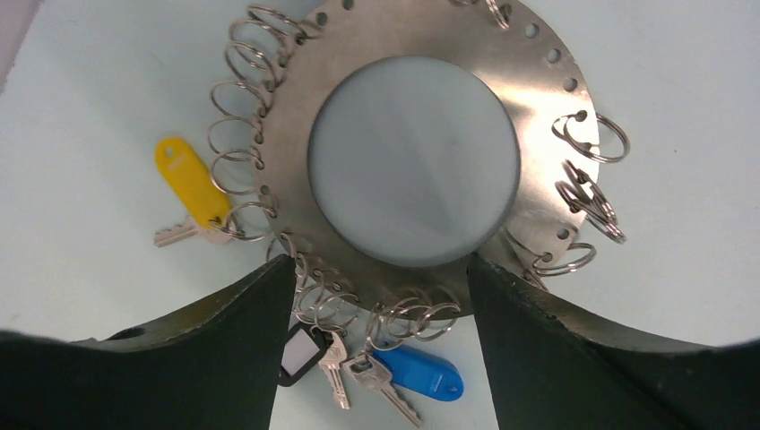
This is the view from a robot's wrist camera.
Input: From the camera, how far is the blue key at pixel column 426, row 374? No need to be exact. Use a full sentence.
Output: The distance from the camera to the blue key at pixel column 426, row 374 is 185 mm.
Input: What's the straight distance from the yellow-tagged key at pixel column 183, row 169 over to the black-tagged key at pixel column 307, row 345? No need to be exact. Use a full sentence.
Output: The straight-line distance between the yellow-tagged key at pixel column 183, row 169 and the black-tagged key at pixel column 307, row 345 is 105 mm.
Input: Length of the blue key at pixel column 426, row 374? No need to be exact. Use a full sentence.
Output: In the real world, the longest dimension of the blue key at pixel column 426, row 374 is about 46 mm.
